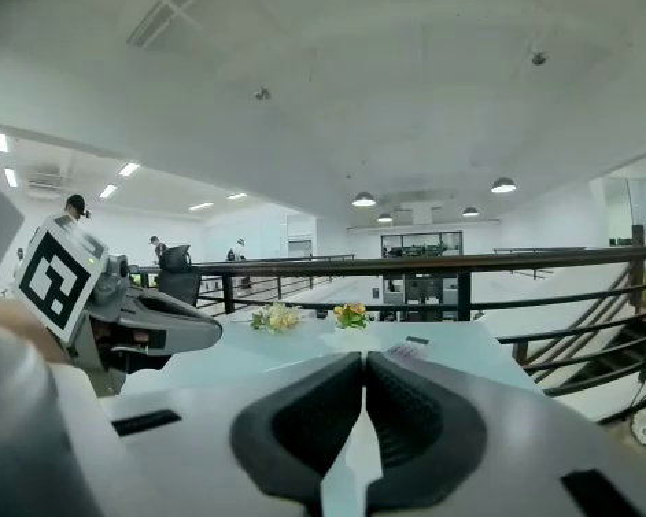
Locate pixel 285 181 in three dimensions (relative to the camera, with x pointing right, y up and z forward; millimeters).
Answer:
(-783, 1545, 4135)

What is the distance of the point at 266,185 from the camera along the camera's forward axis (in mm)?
3852

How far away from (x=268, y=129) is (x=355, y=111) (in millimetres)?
1445

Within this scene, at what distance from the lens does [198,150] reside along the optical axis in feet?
8.361

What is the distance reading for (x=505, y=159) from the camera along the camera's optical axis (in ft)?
10.288

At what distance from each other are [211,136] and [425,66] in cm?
299.1

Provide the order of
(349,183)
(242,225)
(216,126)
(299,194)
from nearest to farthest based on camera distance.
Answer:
(216,126)
(299,194)
(349,183)
(242,225)

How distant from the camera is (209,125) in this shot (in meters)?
2.434

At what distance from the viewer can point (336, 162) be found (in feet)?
14.395

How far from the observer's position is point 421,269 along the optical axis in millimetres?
817

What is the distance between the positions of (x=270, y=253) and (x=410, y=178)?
171.33 inches

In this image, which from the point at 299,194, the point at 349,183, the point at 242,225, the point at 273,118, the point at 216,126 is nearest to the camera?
the point at 216,126

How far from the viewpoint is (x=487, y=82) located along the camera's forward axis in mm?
1777

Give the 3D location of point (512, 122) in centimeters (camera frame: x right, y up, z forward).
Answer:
(313.5, 241.3, 224.0)

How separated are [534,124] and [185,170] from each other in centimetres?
549.8

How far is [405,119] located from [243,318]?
3734 mm

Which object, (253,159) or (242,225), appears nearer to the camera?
(253,159)

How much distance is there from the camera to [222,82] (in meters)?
2.143

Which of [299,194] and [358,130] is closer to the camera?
[358,130]

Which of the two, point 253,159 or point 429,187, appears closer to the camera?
point 253,159

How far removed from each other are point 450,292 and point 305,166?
19.764 feet

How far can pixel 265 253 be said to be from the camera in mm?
6042

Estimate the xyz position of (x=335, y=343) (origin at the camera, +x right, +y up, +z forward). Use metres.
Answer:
(0.034, -0.280, 0.660)
